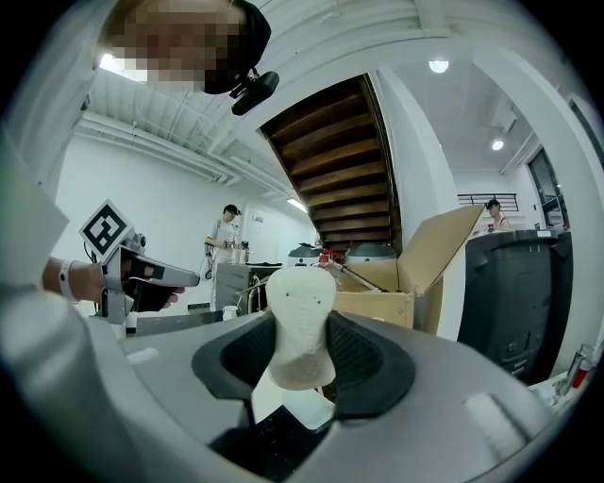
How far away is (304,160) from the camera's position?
1751mm

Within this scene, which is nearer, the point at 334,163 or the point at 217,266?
the point at 217,266

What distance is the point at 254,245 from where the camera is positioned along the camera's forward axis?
9.782 ft

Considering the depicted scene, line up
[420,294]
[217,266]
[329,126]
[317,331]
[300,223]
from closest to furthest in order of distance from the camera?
[317,331]
[420,294]
[217,266]
[329,126]
[300,223]

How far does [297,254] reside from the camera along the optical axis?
67.04 inches

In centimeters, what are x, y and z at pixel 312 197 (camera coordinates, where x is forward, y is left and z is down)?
(214.3, -16.8, -66.9)

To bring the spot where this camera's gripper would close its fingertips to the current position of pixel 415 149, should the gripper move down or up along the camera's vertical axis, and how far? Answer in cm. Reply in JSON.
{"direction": "up", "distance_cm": 55.1}

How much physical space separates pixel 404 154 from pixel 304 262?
1.44m

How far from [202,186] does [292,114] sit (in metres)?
1.85

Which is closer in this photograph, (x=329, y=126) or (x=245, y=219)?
(x=329, y=126)

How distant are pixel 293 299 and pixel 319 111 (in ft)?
5.70

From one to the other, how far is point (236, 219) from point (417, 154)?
111.55 inches

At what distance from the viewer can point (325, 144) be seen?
1.48m

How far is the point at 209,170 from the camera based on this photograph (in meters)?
1.91

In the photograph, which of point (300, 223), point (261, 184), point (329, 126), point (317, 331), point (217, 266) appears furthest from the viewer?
point (300, 223)

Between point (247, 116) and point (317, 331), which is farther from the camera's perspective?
point (247, 116)

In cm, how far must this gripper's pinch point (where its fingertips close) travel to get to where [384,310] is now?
30.9

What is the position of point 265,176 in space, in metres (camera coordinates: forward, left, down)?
(2.291, 0.623, -1.102)

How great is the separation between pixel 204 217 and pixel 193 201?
12.63 inches

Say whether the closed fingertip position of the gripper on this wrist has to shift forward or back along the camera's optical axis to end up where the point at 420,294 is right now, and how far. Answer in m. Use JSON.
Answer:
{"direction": "forward", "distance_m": 0.154}

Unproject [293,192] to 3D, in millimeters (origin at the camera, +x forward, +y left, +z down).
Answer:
(3073, 177, -1069)

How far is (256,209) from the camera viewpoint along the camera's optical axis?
3.03 m

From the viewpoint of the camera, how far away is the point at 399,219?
2.00 meters

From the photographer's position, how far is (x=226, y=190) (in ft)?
8.10

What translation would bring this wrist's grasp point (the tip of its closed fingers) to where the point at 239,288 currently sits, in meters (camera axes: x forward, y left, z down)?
(0.803, 0.424, 0.273)

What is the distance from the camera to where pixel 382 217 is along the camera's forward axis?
194.4cm

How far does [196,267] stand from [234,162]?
5.822 ft
